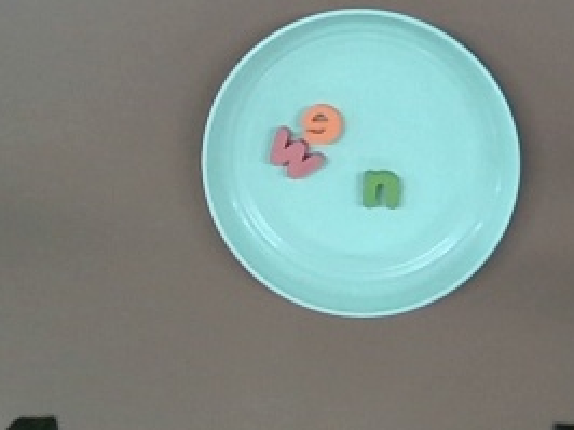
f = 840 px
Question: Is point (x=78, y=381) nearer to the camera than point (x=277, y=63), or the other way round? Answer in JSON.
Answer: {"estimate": "point (x=277, y=63)"}

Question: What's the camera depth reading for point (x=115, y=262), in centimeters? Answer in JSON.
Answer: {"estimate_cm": 59.3}

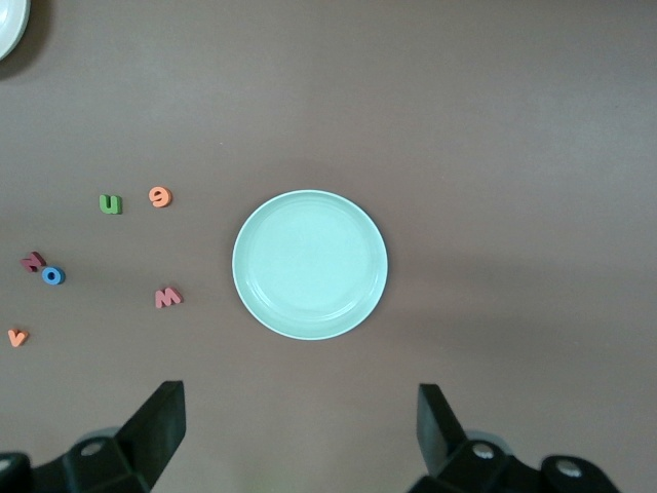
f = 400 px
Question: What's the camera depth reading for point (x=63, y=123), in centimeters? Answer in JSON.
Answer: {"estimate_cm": 50.4}

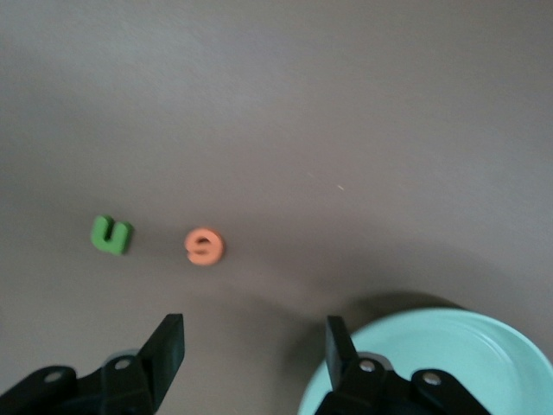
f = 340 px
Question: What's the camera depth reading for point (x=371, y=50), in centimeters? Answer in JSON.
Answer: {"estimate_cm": 22.6}

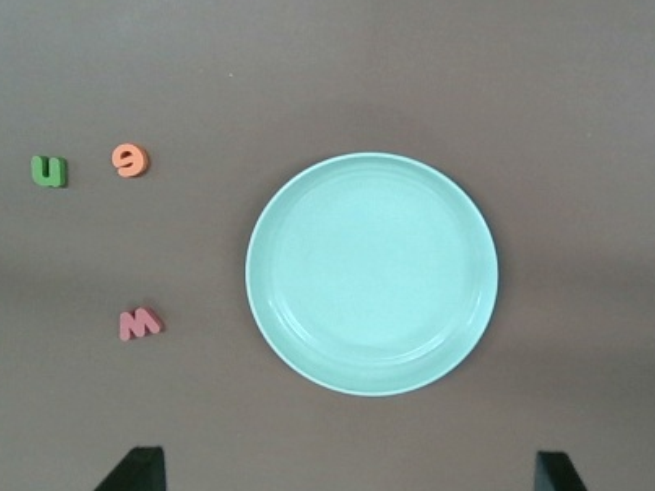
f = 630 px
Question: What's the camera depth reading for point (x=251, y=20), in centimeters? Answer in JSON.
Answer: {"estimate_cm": 48.9}

